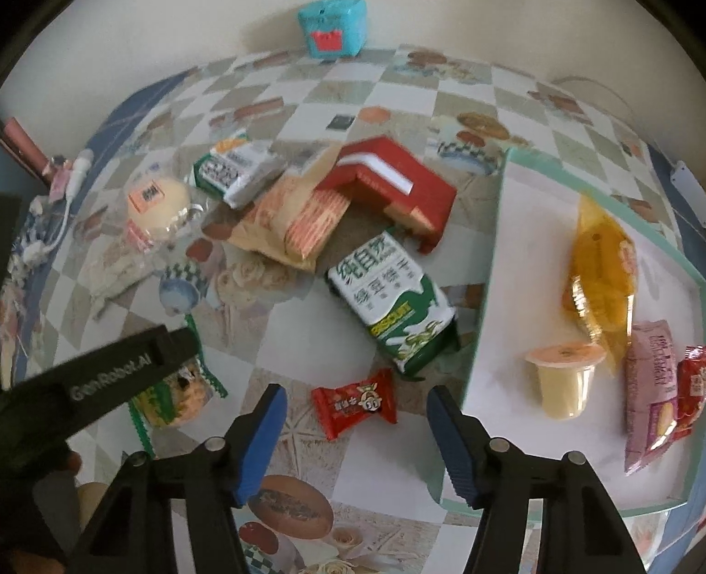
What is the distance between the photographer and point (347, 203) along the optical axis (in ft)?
0.551

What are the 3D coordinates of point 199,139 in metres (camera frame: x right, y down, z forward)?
(-0.169, -0.168, 0.249)

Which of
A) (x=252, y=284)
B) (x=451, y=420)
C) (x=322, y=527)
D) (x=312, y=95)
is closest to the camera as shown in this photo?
(x=451, y=420)

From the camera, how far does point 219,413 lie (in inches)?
5.72

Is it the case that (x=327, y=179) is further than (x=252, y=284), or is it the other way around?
(x=252, y=284)

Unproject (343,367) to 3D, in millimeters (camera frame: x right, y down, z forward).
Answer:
(-5, 44, 151)

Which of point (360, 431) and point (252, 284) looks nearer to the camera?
point (360, 431)

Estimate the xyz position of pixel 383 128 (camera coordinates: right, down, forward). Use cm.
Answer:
(2.6, -14.0, 22.0)

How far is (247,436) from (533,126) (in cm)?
34.6

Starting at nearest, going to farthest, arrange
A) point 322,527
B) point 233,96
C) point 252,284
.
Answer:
point 322,527, point 252,284, point 233,96

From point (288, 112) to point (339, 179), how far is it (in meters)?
0.172

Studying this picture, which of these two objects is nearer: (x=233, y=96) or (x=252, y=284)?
(x=252, y=284)

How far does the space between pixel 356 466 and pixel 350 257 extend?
0.112m

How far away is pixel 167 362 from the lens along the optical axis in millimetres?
84

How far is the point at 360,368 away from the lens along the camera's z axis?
0.150 meters

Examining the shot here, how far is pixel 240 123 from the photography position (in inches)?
9.77

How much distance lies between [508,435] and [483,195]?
0.538ft

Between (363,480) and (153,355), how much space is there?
12.1 centimetres

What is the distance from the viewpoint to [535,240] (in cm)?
16.8

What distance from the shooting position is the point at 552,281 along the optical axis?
0.156 m

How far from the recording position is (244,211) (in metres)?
0.198

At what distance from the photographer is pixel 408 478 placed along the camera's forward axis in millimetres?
125

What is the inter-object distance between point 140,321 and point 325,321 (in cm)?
15.1
